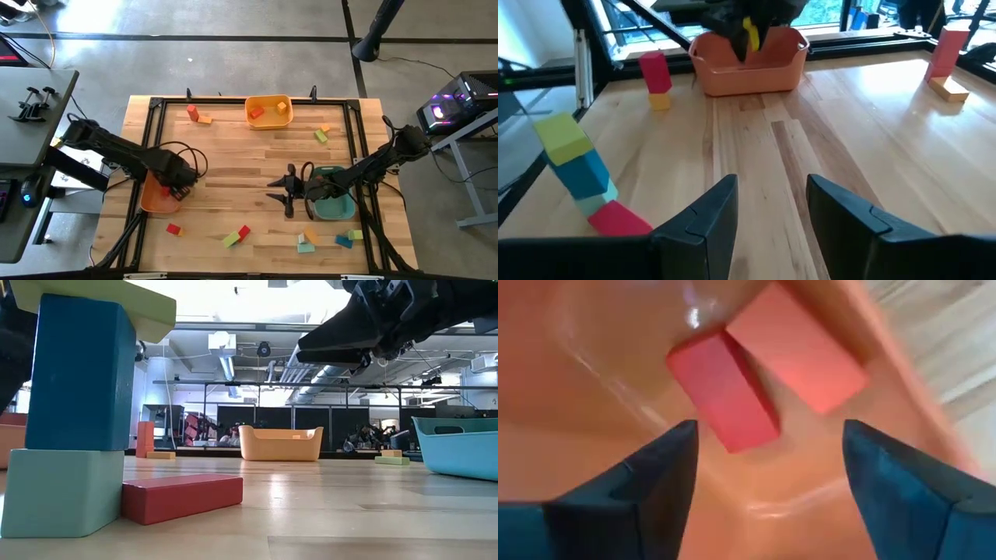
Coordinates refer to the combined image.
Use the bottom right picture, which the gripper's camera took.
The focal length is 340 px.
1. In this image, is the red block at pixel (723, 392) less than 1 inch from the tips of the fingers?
No
